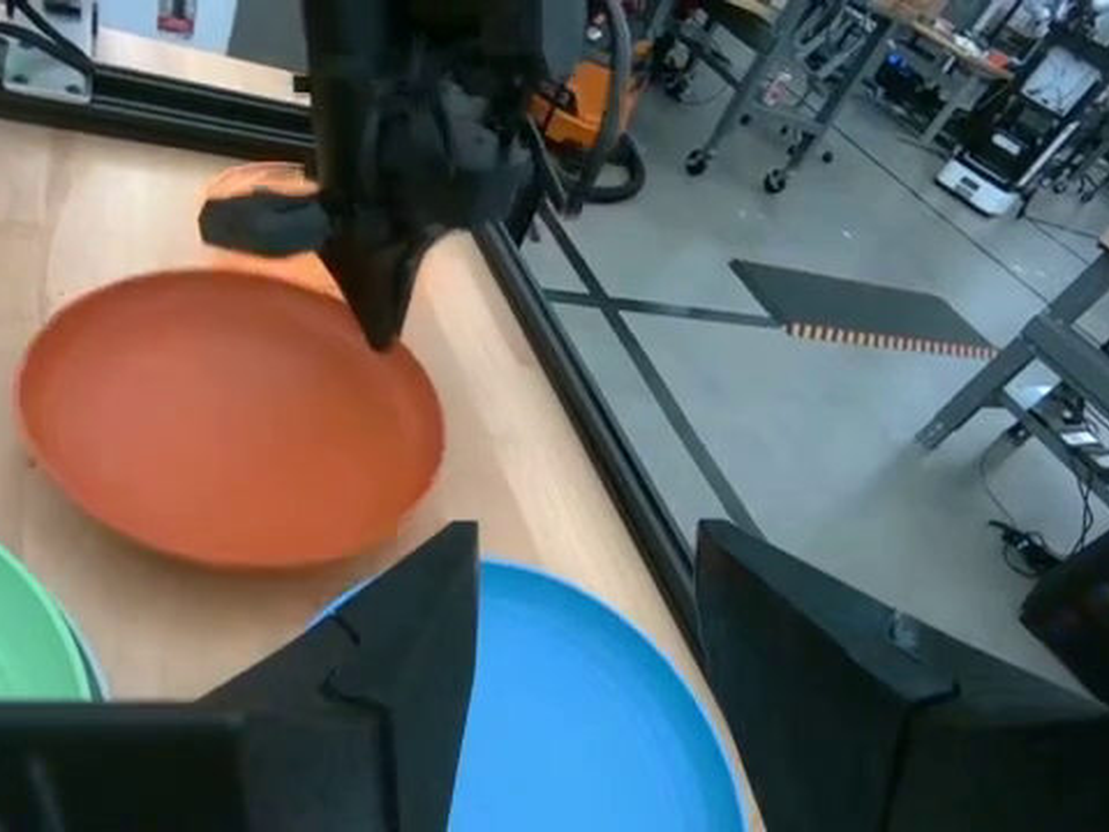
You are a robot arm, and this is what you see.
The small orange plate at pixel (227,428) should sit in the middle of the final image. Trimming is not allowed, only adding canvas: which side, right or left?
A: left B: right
A

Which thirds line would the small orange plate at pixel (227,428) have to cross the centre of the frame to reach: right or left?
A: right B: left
A

